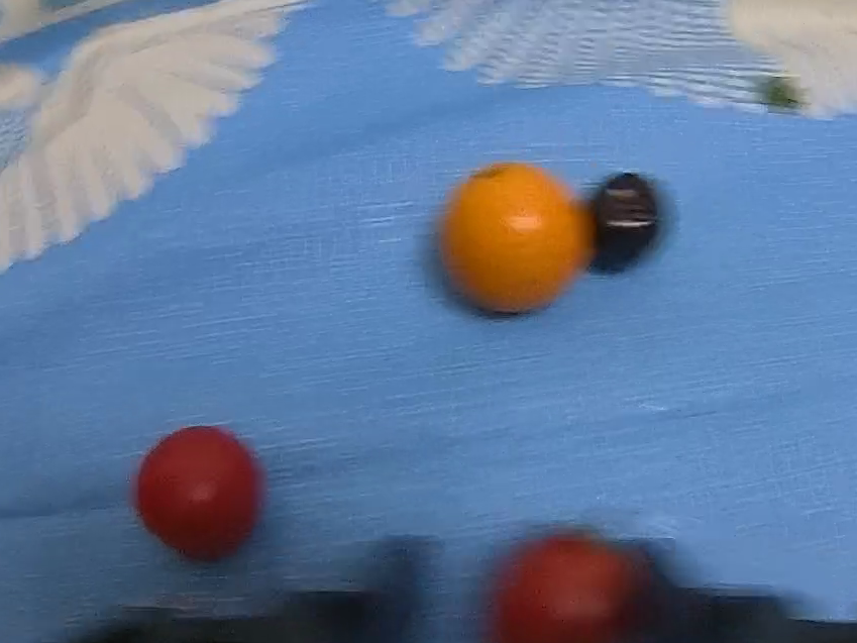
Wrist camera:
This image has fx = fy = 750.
Input: As a shutter curtain closes across the frame starting from the right, which is hidden last, the red tomato at (196, 494) or the orange at (516, 238)?
1. the red tomato
2. the orange
Output: 1
Input: To push the red tomato at (196, 494) away from the orange at (516, 238), should I put my hand on the right or left side of the red tomato at (196, 494), as seen from the camera?
1. left
2. right
Output: 2
